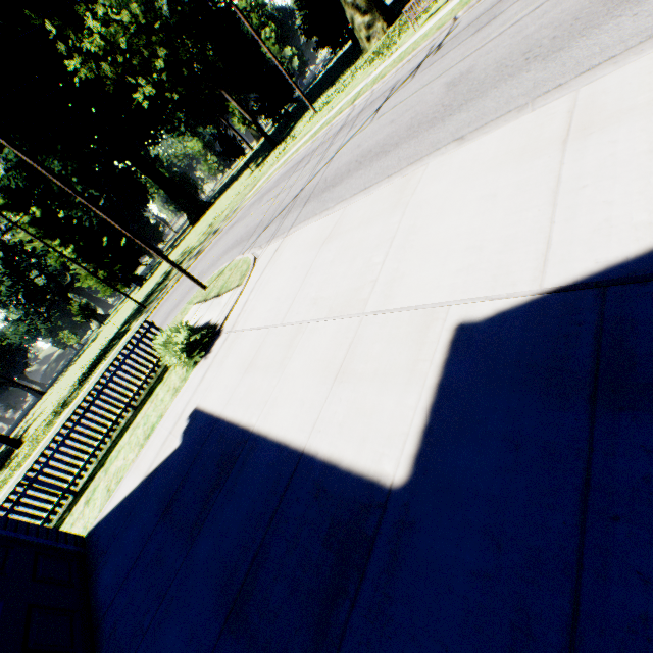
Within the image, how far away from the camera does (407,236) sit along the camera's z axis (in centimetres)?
472

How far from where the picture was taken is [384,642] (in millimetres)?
2072

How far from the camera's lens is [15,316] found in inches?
2707

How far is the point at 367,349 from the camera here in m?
3.91

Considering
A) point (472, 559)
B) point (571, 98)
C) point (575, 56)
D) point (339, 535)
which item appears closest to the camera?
point (472, 559)

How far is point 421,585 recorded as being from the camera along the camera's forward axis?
2.11 m

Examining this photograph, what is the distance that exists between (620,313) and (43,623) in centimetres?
703

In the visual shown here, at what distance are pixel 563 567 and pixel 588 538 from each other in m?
0.20

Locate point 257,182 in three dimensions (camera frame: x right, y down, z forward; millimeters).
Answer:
(-4934, -10343, 23391)

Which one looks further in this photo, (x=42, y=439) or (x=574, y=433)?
(x=42, y=439)

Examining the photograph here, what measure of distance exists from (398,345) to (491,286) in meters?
1.09

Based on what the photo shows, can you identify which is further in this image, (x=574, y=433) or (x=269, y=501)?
(x=269, y=501)

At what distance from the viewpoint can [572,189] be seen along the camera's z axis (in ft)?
10.3

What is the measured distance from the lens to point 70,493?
343 inches

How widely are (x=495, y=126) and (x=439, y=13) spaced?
1296 cm

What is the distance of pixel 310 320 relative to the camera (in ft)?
17.5

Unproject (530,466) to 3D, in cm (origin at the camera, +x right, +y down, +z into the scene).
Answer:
(130, 90, 209)

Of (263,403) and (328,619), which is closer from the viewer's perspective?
(328,619)

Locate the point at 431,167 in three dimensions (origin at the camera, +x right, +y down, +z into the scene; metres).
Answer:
(1.77, -2.68, 5.52)

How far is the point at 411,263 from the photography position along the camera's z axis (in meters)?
4.28

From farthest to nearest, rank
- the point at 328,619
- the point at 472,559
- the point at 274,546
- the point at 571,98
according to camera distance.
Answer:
the point at 571,98 → the point at 274,546 → the point at 328,619 → the point at 472,559

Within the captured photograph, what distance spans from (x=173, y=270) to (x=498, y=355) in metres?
30.7

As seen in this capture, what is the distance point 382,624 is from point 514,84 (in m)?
7.19
